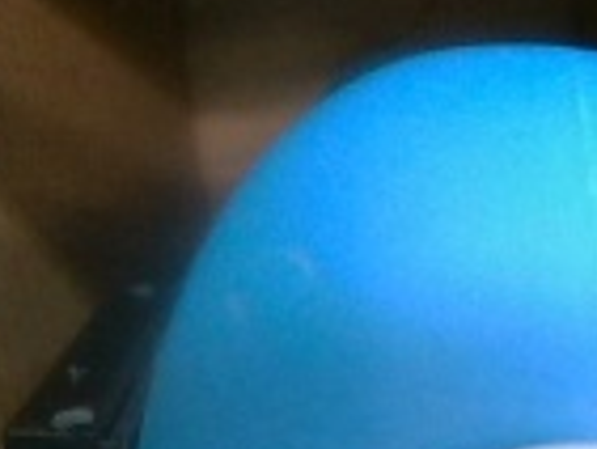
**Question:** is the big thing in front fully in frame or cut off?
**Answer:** It's cut off by the edge of the frame.

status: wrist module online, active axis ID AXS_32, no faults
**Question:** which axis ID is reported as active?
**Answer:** The active axis ID is AXS_32.

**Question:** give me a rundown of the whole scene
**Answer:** A smooth, rounded bright blue object fills most of the right side. Behind it is a blurry brown background, and a dark, scuffed edge with pale marks shows at the lower left.

**Question:** Camera-to-surface at (518, 307) range?
**Answer:** I'd say 67 mm.

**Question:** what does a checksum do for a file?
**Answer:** It lets you check whether the file's data was changed or corrupted.

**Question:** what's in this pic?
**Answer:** A blurry close-up of a curved blue object against a dim brown background, with a dark worn piece at the lower left.

